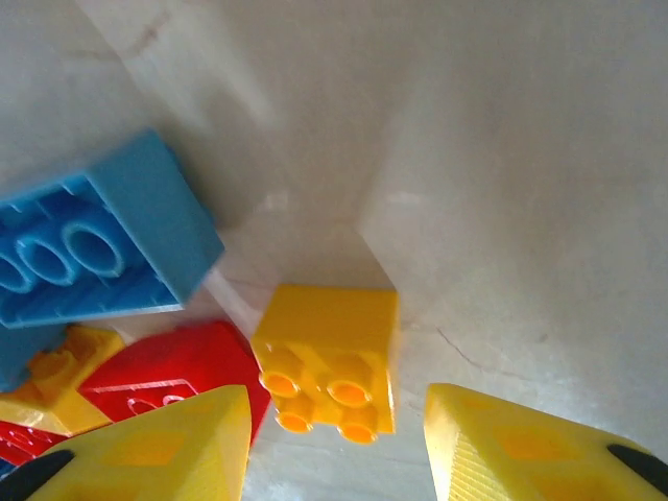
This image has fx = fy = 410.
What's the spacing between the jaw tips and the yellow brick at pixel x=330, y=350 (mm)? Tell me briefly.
Around 15 millimetres to the yellow brick at pixel x=330, y=350.
